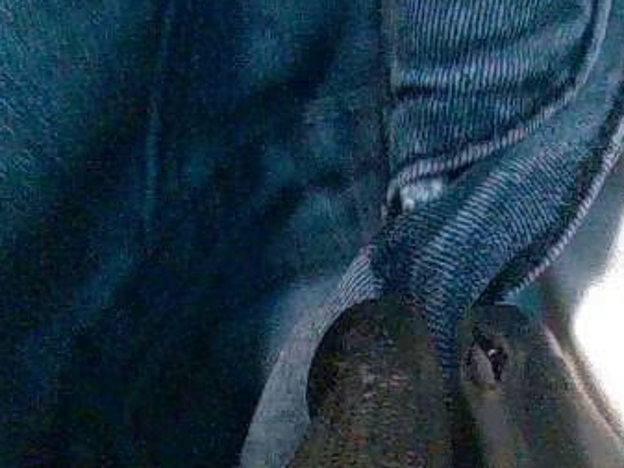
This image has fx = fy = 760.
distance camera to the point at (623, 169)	10.2 centimeters
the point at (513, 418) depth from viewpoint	6.1 centimeters
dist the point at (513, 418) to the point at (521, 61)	5.7 centimeters
